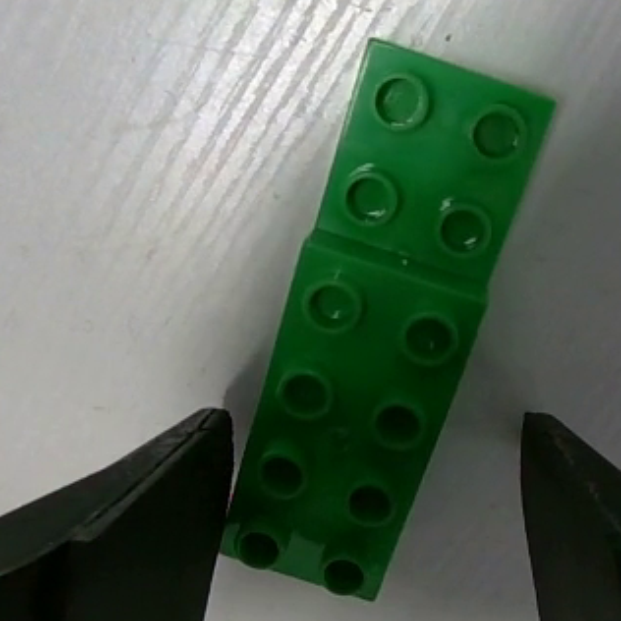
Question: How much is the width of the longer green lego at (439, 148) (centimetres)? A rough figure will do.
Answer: 3 cm.

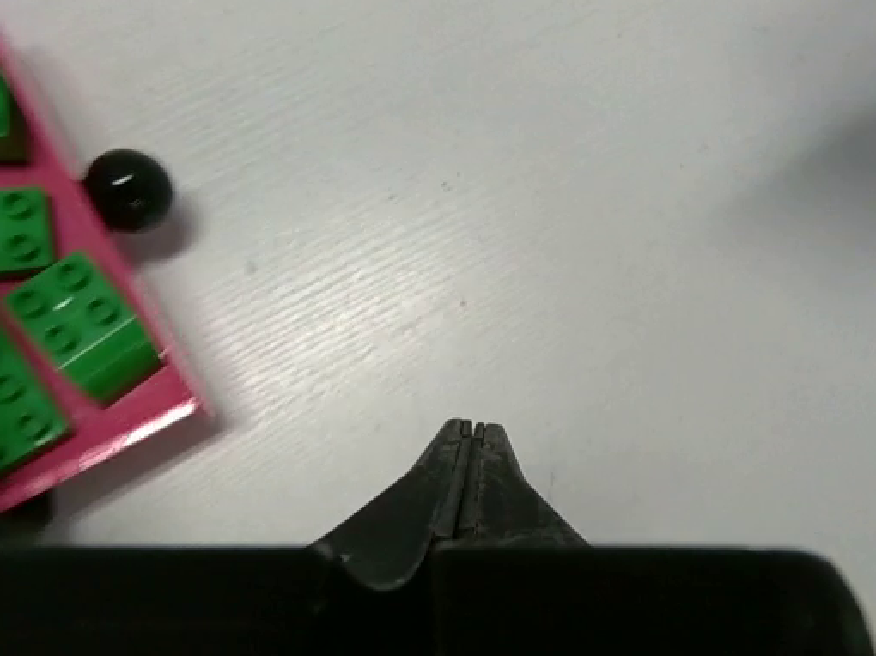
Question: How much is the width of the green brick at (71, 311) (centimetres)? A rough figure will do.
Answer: 3 cm.

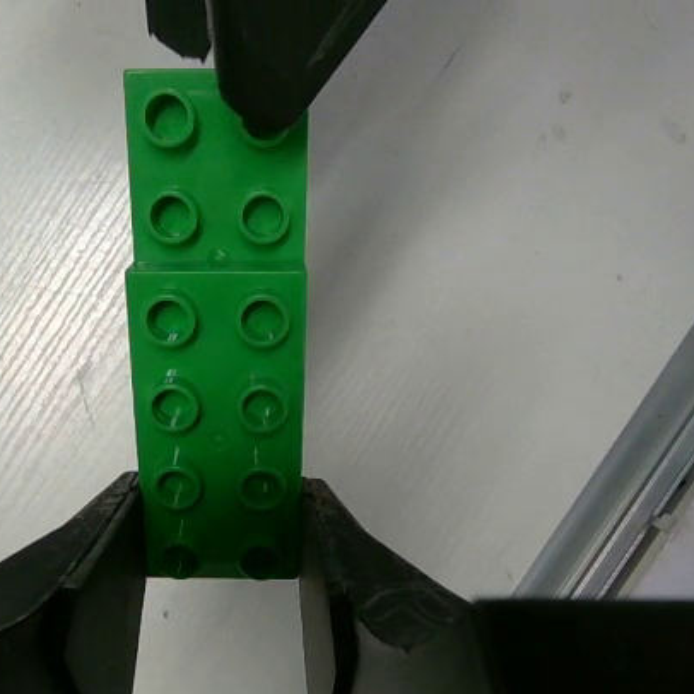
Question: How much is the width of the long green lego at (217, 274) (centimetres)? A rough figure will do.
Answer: 3 cm.

